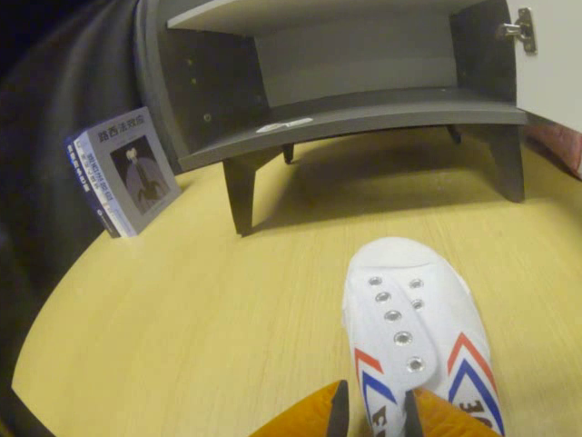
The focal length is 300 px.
Operator: From where this photo was taken, how far away is the shoe cabinet at (343,69)? Measure in mm.
Robot: 471 mm
Operator: From where this photo was taken, how far away is the surface at (527,78)? Measure in mm.
Robot: 178 mm
Operator: From where this photo was taken, how far away is the surface at (429,223)? Measure in mm.
Robot: 302 mm
Operator: From where this photo was taken, how far away is the surface at (188,403)? Measure in mm.
Robot: 203 mm
Operator: From where this photo was taken, how far away is the surface at (566,204)? Measure in mm.
Robot: 260 mm
Operator: From where this photo was taken, how far away is the surface at (548,276)? Measure in mm.
Robot: 186 mm
